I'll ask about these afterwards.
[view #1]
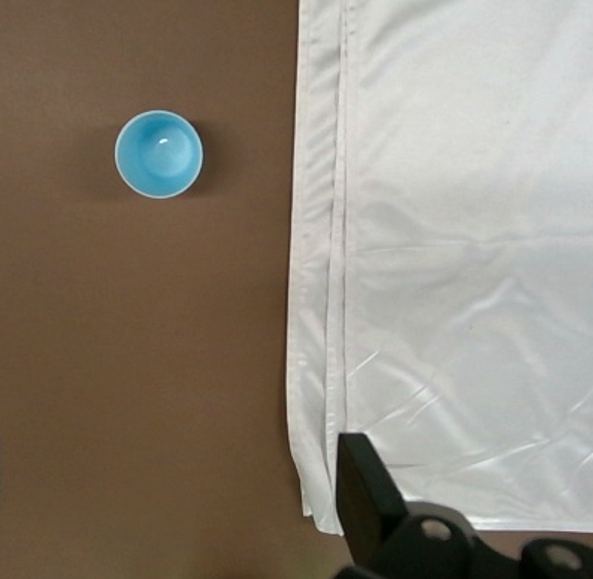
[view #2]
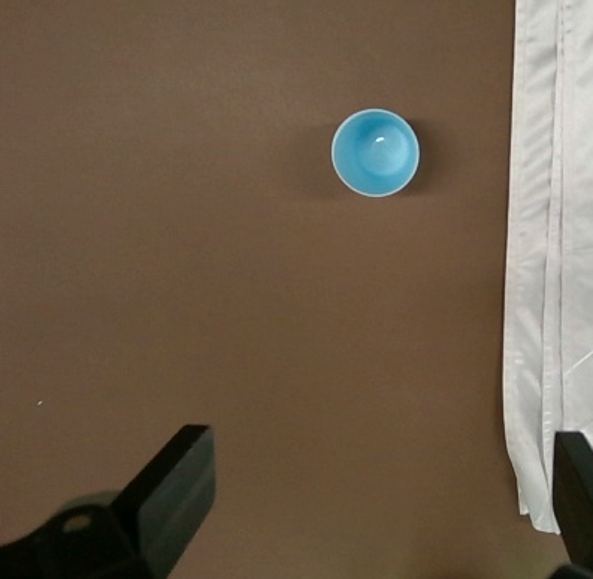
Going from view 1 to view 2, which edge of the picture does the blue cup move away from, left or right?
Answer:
Left.
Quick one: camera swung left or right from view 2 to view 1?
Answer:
Right.
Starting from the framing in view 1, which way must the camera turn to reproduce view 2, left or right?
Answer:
Left.
